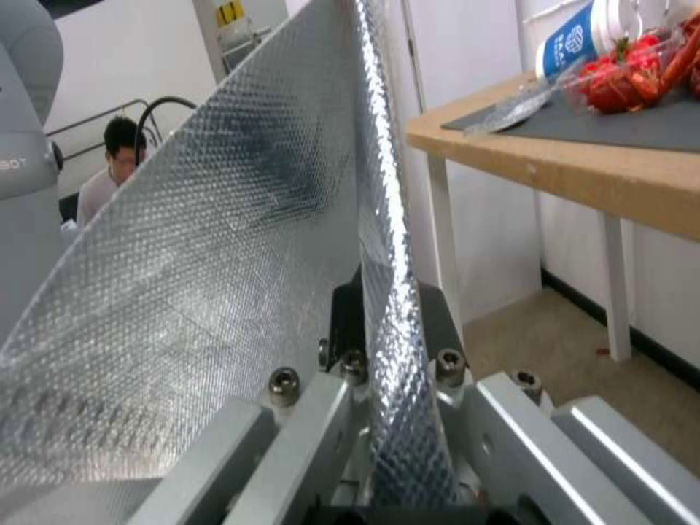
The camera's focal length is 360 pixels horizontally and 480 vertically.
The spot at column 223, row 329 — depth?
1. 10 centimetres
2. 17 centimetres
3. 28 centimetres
2
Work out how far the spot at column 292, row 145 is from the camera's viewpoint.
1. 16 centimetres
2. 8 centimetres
1
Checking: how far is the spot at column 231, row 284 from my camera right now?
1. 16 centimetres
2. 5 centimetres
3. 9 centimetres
1
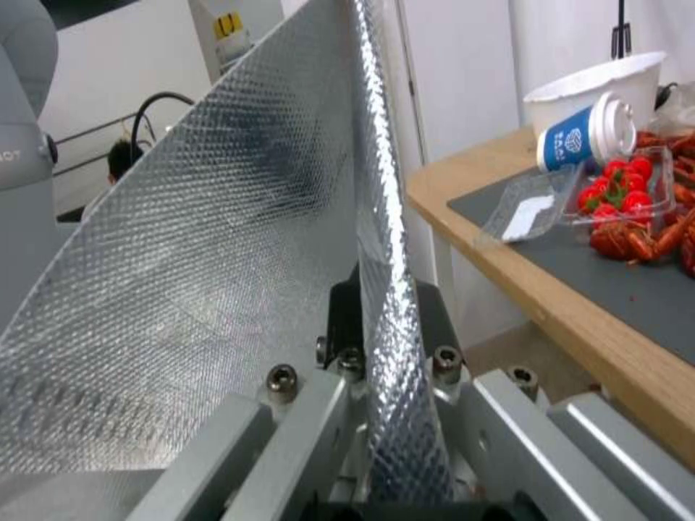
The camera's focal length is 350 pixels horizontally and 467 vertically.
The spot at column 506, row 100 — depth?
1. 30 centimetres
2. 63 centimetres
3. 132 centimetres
3
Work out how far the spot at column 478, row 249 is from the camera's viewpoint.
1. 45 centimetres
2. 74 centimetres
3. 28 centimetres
1
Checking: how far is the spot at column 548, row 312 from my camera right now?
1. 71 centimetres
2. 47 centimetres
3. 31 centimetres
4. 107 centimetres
3
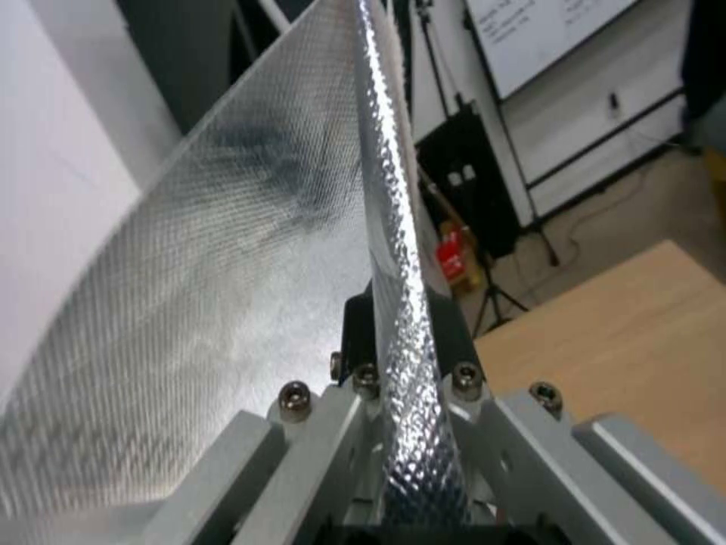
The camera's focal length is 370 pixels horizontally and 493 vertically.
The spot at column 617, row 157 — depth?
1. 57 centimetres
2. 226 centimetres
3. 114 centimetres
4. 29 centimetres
2
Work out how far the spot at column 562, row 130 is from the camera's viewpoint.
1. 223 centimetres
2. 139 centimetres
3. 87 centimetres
1
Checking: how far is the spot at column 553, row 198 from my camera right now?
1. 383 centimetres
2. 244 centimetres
2
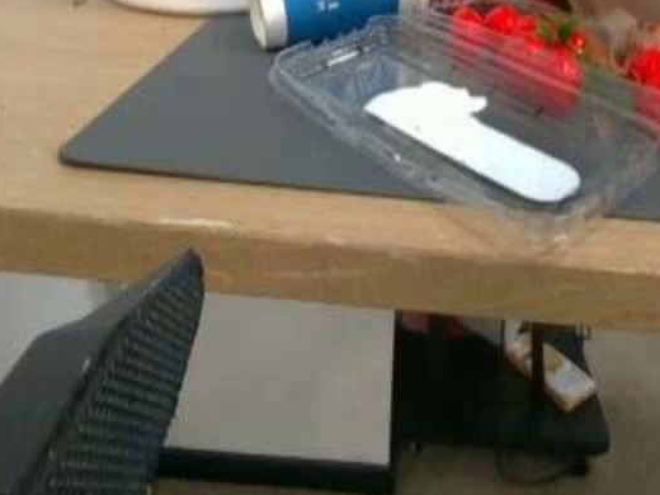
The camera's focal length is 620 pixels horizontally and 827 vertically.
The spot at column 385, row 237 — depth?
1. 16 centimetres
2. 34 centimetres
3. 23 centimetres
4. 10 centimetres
3
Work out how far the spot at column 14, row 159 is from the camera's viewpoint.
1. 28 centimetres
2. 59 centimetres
1
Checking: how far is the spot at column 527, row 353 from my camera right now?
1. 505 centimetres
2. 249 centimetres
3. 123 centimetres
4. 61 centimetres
3
